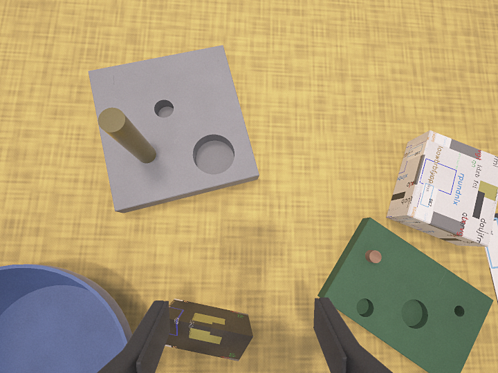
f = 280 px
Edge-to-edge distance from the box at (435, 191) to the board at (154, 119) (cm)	10 centimeters
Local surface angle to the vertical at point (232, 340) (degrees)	35 deg
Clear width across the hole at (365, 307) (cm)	1 centimeter
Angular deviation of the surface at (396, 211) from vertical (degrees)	0 deg
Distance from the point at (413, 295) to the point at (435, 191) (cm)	7 centimeters
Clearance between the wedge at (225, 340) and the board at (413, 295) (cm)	5 centimeters
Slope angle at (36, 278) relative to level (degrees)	62 deg
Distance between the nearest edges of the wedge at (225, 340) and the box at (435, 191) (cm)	12 centimeters
